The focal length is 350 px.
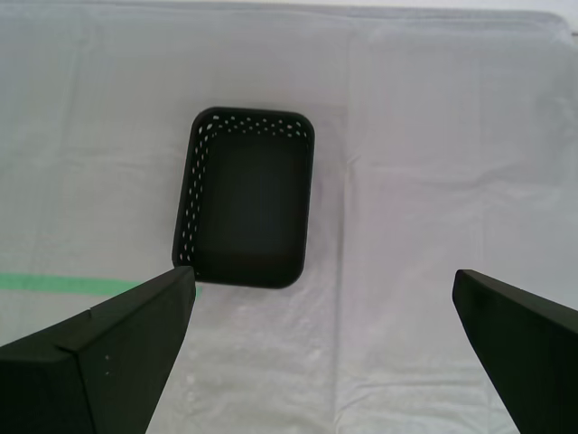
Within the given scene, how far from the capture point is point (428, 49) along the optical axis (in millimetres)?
458

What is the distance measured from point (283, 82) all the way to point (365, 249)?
23.6 centimetres

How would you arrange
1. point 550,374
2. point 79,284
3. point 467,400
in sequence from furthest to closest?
point 79,284
point 467,400
point 550,374

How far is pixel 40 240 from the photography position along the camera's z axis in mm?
420

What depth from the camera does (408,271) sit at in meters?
0.407

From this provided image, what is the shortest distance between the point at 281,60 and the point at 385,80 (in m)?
0.138

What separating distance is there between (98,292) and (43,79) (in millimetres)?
293

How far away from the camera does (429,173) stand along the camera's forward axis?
1.402 feet

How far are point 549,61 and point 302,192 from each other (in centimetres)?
36.5

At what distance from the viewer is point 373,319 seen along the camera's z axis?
1.303 ft

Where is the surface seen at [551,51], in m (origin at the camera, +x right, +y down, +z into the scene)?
(0.333, -0.218, 0.455)

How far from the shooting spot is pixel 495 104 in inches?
17.41

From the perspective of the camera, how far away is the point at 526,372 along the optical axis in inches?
3.08

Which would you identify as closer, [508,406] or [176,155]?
[508,406]

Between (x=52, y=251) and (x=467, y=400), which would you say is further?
(x=52, y=251)

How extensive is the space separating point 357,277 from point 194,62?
345 mm

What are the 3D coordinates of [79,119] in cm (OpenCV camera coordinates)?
(-27.8, -12.7, 44.8)

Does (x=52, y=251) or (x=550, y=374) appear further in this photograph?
(x=52, y=251)

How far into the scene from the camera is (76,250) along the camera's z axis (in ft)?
1.370

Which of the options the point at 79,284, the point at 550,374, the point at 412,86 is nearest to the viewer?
the point at 550,374

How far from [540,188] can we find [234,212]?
37.1 centimetres

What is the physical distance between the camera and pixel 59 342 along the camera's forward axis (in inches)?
2.39

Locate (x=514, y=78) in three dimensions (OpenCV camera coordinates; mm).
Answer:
(282, -181, 448)
